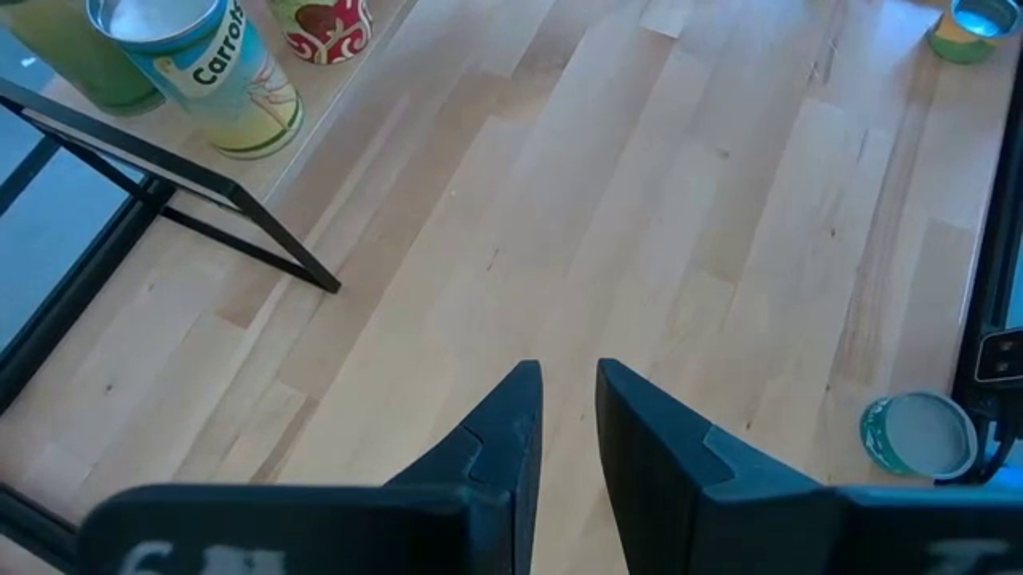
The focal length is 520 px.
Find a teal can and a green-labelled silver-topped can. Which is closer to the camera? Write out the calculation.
Teal can: at (918, 433), depth ≈ 38.6 cm
Green-labelled silver-topped can: at (119, 82), depth ≈ 32.9 cm
Comparison: 32.9 < 38.6
Closer to the camera: green-labelled silver-topped can
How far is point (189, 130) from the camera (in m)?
0.347
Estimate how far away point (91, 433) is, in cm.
42.6
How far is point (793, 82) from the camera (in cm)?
53.0
